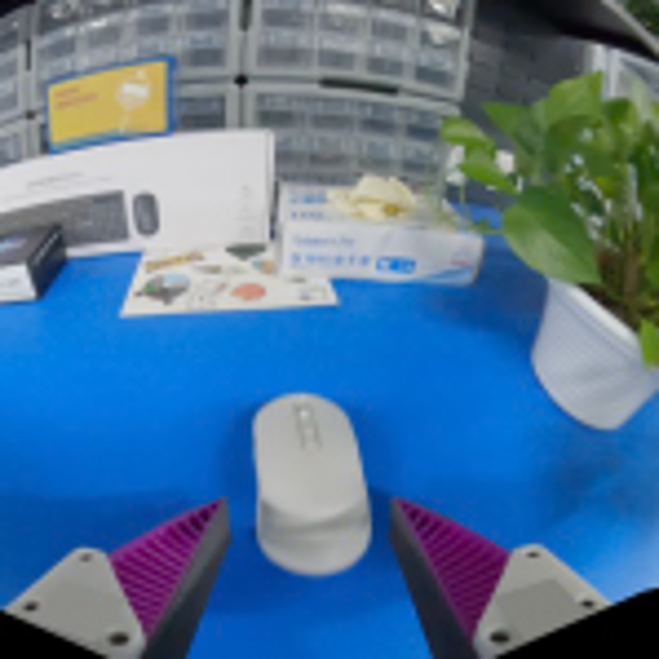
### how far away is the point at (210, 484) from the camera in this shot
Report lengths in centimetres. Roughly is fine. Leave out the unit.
21

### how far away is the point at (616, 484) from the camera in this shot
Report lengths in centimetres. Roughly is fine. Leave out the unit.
23

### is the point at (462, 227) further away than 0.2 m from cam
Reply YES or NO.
YES

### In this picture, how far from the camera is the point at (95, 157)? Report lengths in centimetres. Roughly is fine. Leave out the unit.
34

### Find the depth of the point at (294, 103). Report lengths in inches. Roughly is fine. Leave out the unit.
16

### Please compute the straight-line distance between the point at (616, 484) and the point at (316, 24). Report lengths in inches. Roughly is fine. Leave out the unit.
22

